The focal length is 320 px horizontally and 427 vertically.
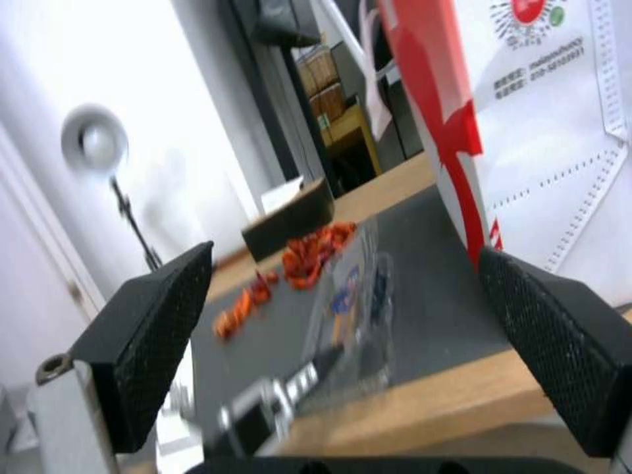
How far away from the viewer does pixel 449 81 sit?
0.236 metres

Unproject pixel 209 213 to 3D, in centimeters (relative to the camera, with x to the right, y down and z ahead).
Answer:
(-33.1, -6.9, 97.0)

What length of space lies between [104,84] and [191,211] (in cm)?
36.0

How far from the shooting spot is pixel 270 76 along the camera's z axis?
104.7cm

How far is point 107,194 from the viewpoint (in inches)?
40.17

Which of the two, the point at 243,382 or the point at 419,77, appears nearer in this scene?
the point at 419,77

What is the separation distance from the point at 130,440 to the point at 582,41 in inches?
11.42

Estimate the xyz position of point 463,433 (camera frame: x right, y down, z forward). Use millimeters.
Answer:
(122, 119, 267)

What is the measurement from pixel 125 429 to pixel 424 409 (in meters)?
0.257

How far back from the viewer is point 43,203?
919 millimetres

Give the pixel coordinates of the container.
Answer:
(359,306)

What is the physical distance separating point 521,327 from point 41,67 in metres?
1.270

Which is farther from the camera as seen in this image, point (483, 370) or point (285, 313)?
point (285, 313)

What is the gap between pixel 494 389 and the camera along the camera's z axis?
0.848ft

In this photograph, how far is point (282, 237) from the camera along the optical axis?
804 mm

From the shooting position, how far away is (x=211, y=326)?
633 mm

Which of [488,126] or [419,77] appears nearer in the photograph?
[488,126]

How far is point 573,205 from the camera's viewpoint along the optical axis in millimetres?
238
